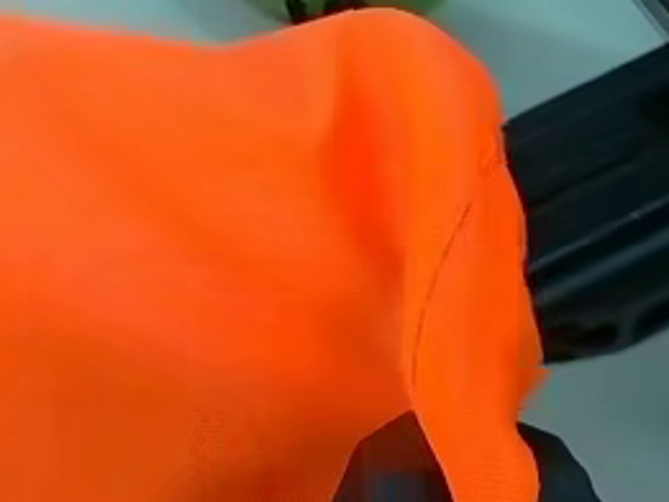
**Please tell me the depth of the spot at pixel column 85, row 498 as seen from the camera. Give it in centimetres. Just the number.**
9.7

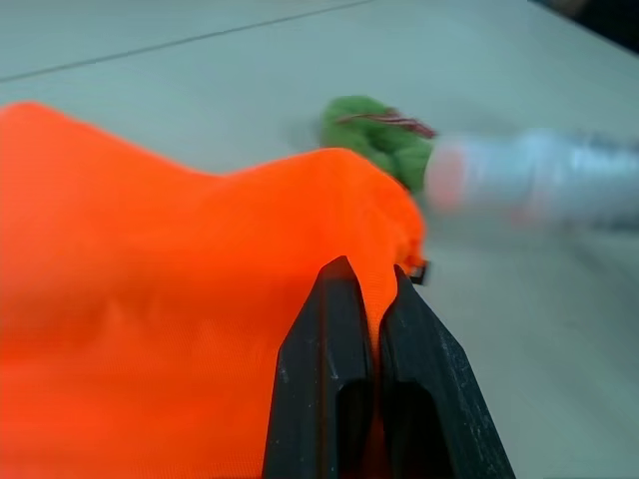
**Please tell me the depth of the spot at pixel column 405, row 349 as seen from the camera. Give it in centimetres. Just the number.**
6.4

